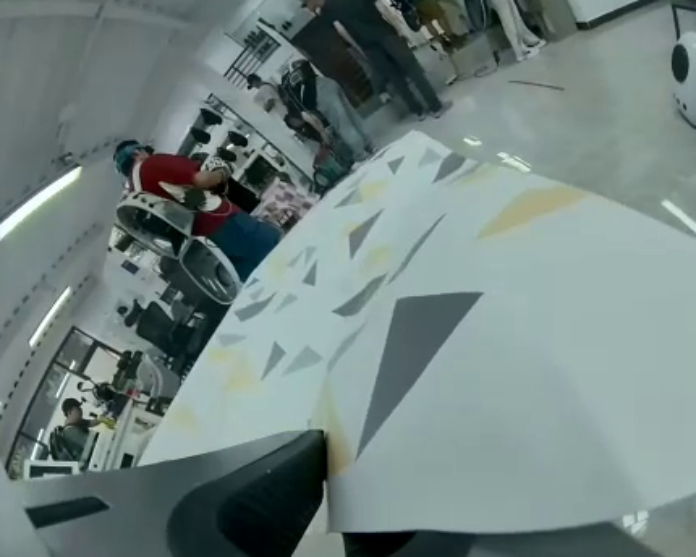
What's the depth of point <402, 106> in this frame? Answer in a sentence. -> Measured from the camera, point <402, 106> is 2.83 metres away.
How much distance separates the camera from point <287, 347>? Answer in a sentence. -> In camera coordinates, point <287, 347> has a depth of 0.39 metres.
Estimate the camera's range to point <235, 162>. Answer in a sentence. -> Point <235, 162> is at a depth of 2.73 metres.
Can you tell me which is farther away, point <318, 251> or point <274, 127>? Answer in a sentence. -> Of point <318, 251> and point <274, 127>, the camera is farther from point <274, 127>.
